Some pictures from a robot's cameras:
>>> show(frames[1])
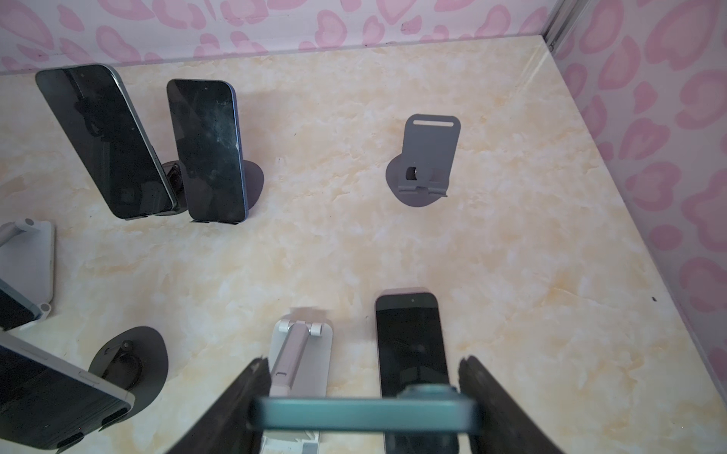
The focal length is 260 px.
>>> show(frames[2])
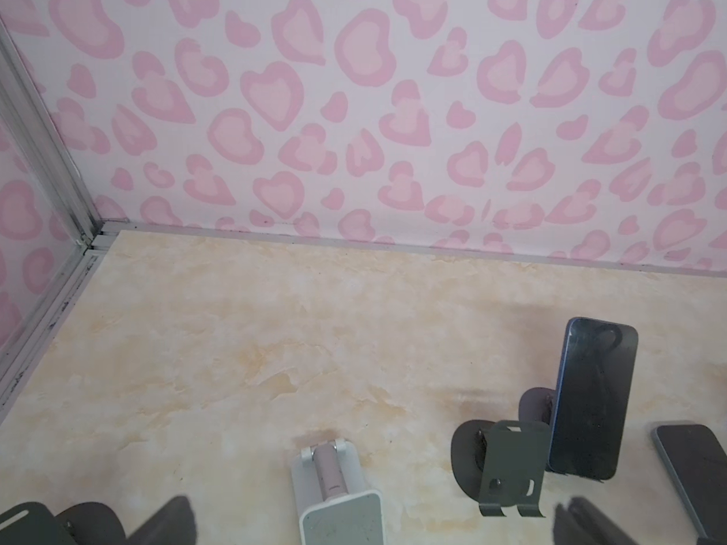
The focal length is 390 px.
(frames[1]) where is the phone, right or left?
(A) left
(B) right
A
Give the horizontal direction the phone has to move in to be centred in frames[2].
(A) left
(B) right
A
